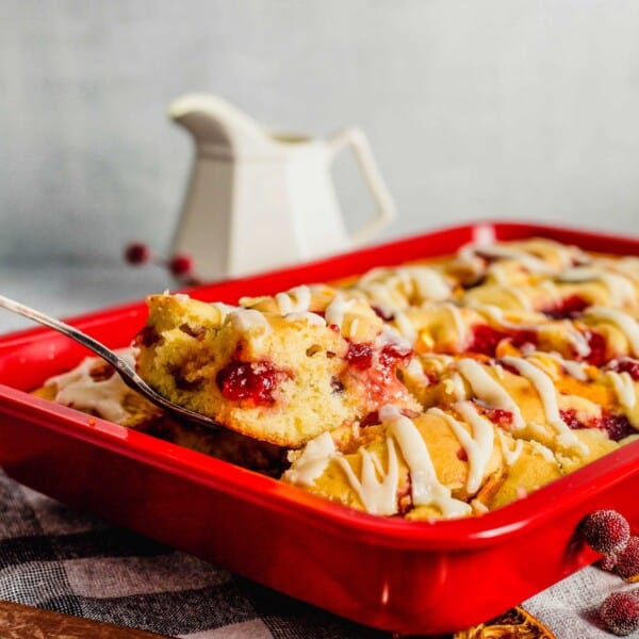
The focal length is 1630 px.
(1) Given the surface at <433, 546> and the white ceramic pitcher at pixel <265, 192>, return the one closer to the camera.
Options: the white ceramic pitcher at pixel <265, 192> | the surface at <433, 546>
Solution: the surface at <433, 546>
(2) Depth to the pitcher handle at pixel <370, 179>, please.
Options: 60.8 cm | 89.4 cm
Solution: 89.4 cm
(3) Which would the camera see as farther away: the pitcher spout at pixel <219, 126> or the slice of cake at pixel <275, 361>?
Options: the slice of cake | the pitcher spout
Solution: the pitcher spout
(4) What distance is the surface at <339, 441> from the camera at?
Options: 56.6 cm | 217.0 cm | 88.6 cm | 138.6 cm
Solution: 56.6 cm
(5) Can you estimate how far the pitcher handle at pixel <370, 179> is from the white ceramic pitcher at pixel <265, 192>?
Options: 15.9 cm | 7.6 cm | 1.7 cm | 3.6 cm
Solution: 7.6 cm
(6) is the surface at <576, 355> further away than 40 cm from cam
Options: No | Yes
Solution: Yes
